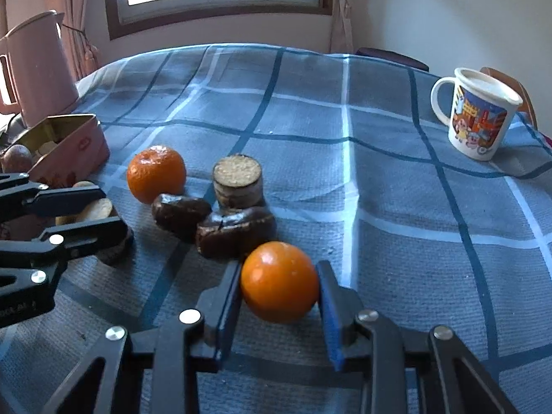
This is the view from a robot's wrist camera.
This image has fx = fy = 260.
Leaving out the nearer of the printed mug and the orange at (x=279, y=275) to the camera, is the orange at (x=279, y=275) the one left?
No
Swinging the camera left or right would put the printed mug closer to the centre of view. Which is it?
Right
Is it wrong to say the orange at (x=279, y=275) isn't to the right of the printed mug?
No
